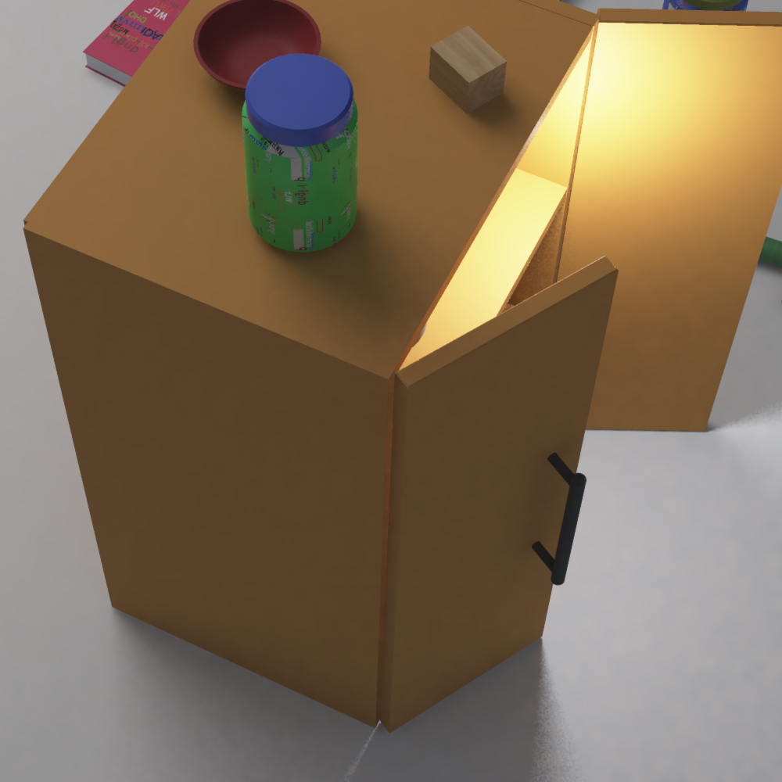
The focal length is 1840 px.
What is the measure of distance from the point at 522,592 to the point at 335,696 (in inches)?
7.29

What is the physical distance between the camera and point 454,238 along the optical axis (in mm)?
1166

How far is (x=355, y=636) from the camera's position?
4.668 feet

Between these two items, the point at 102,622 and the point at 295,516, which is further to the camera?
the point at 102,622

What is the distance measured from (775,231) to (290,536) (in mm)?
744

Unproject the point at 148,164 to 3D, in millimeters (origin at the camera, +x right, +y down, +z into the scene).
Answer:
(-158, -147, 1194)

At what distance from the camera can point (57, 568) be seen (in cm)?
162.9

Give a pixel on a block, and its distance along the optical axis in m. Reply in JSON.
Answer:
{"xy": [467, 69], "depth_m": 1.204}

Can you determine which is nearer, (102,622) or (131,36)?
(102,622)

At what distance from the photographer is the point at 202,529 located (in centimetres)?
139.7

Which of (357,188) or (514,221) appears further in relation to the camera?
(514,221)

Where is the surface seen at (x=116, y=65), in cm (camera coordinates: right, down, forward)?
(-28.7, -34.1, 192.7)

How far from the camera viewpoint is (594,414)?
1.696 metres

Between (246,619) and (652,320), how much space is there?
0.427 m

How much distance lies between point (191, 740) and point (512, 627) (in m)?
0.286

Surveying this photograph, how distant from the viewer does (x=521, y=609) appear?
4.972 feet

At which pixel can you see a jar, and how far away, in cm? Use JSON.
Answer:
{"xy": [300, 152], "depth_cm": 107.4}

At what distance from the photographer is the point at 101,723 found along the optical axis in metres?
1.550

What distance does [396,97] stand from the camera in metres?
1.230
